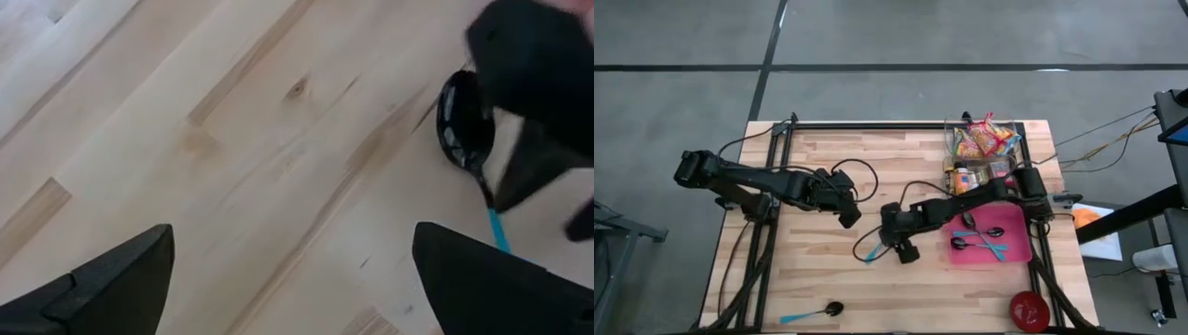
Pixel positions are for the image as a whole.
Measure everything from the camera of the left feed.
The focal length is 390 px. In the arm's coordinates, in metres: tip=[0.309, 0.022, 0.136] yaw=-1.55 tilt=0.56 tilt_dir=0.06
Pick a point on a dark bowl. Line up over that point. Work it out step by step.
Dark bowl: at (464, 132)
Spot straight below the gripper: (281, 249)
Error right in the picture: about 0.124 m
Error up in the picture: about 0.075 m
Picture right, in the arm's axes = (cos(yaw), sin(yaw)) = (cos(-1.55), sin(-1.55)) = (0.021, -1.000)
Picture up, in the arm's axes = (-sin(yaw), cos(yaw)) = (1.000, 0.021)
Move = error right * picture right + error up * picture up = 0.124 * (0.021, -1.000) + 0.075 * (1.000, 0.021) = (0.078, -0.122) m
New position = tip + move = (0.309, 0.022) + (0.078, -0.122) = (0.387, -0.100) m
Distance to move = sqrt(0.078^2 + (-0.122)^2) = 0.145 m
Already lined up (within 0.02 m)? 0.145 >= 0.02, so no
